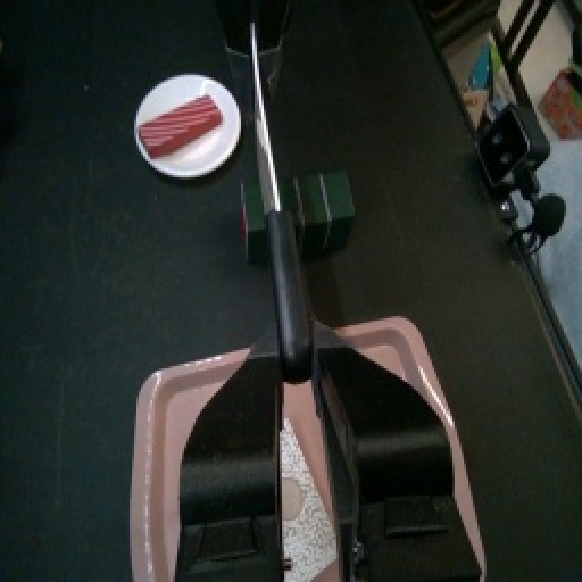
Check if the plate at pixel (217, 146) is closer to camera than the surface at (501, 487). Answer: Nope
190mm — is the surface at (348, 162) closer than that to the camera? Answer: Nope
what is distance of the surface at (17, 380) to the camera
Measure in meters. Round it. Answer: ~0.29m
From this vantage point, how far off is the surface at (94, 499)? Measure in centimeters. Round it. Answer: ~27cm
